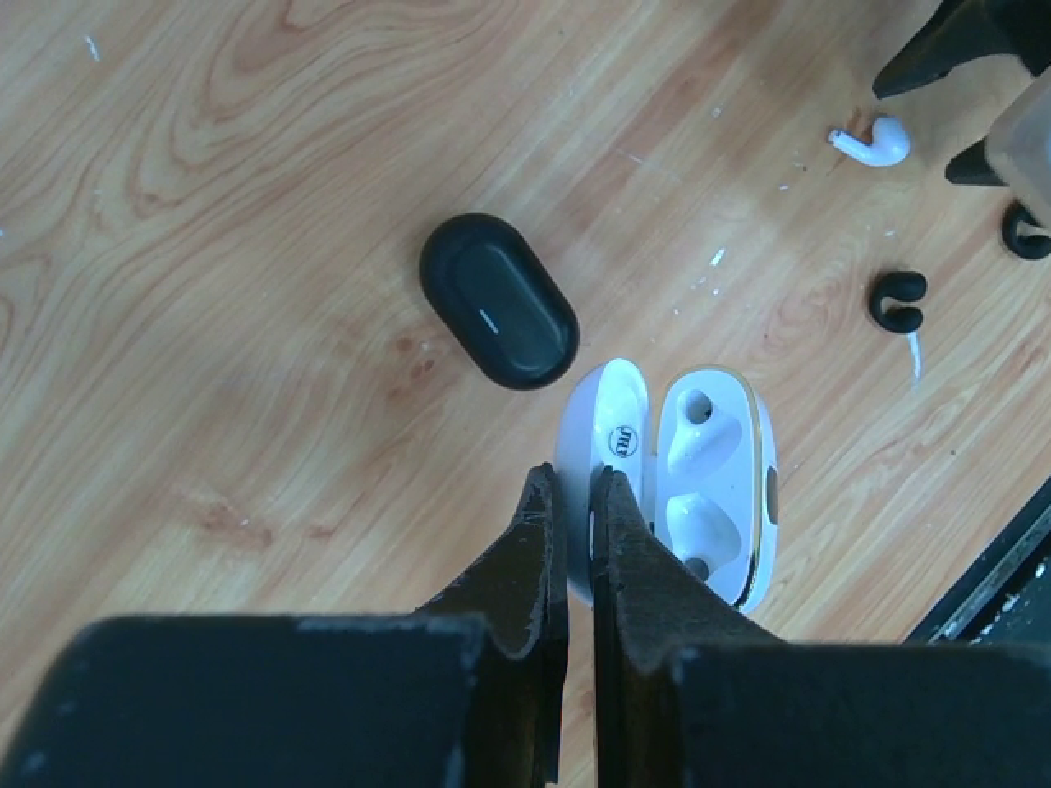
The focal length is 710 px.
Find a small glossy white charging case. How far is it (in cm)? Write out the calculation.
Position in the image: (705, 476)
Edges: (559, 478), (776, 490)
Size in pixels = √((776 - 559)² + (490 - 478)²) = 217 px
Physical size ≈ 4.5 cm
Distance = focal length · physical size / size in pixels = 710 · 4.5 / 217 = 14.7 cm
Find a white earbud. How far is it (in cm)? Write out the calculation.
Position in the image: (882, 155)
Edges: (844, 153), (907, 135)
Size in pixels = √((907 - 844)² + (153 - 135)²) = 66 px
Physical size ≈ 2.7 cm
Distance = focal length · physical size / size in pixels = 710 · 2.7 / 66 = 29.0 cm
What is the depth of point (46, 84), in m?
0.214
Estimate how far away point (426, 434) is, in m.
0.269
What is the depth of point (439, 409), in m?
0.268
